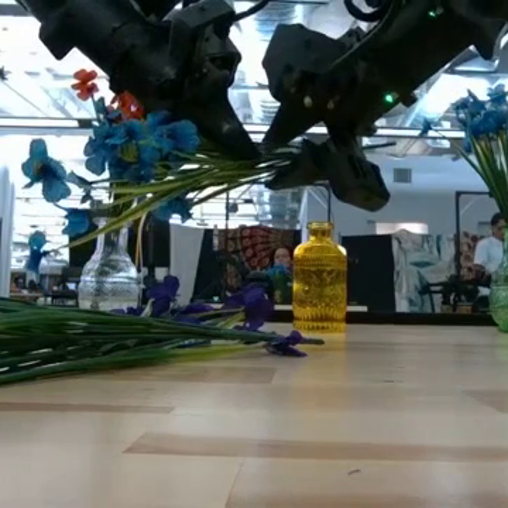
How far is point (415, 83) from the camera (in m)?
0.346
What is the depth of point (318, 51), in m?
0.331
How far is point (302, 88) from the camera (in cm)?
31.2
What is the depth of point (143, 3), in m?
0.414
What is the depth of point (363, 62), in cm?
33.6
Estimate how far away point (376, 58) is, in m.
0.335
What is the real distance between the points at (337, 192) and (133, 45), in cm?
21.8
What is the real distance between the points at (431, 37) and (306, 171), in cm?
14.2
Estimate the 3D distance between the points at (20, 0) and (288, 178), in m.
0.296
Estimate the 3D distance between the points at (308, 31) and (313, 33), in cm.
0.5
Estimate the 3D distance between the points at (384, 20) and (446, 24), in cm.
4.6
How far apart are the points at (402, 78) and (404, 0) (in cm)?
5.1
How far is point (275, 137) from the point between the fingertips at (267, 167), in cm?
2.9
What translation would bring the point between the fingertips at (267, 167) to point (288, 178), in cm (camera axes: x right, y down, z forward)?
2.1, 1.6, -3.2
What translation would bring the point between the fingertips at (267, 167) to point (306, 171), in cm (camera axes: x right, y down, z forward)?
3.7, 1.1, -3.8
